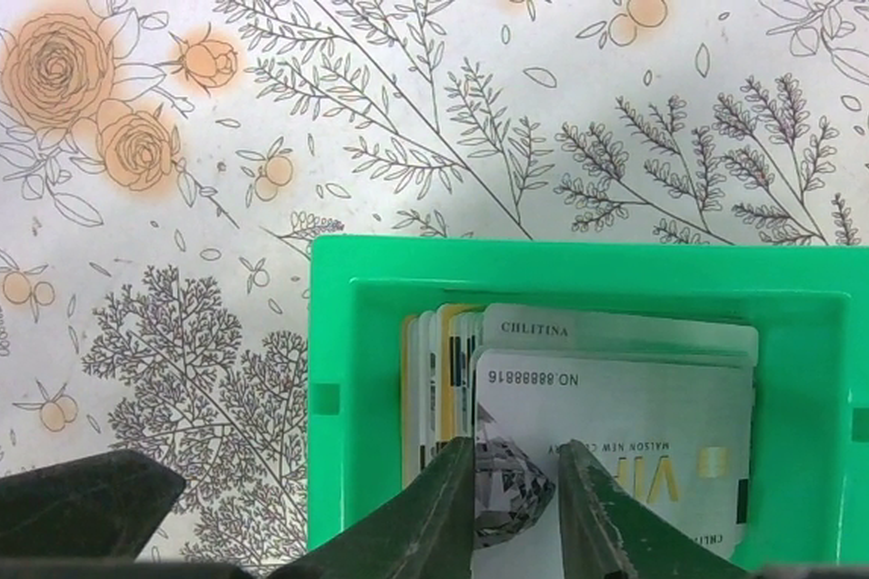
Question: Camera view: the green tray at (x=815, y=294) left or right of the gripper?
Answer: Looks like right.

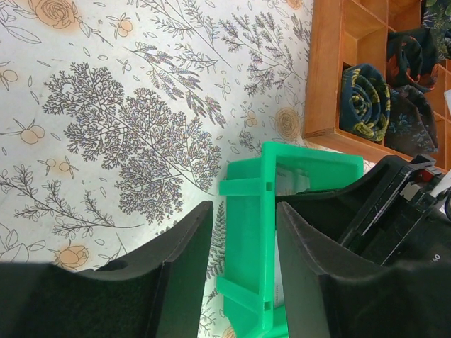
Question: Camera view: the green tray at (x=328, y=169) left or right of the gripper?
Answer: Looks like right.

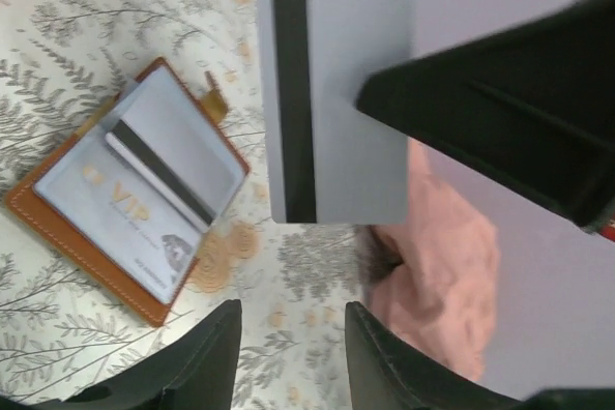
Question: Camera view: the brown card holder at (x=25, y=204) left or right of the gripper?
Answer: Looks like left.

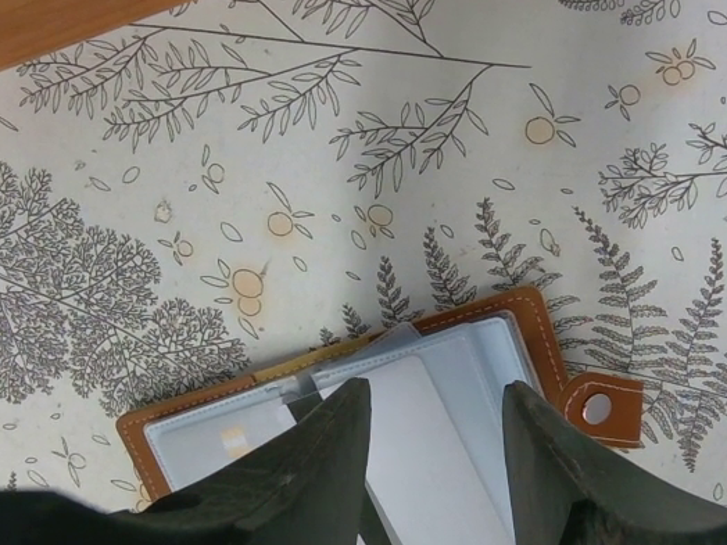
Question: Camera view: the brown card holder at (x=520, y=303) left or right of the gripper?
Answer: Looks like right.

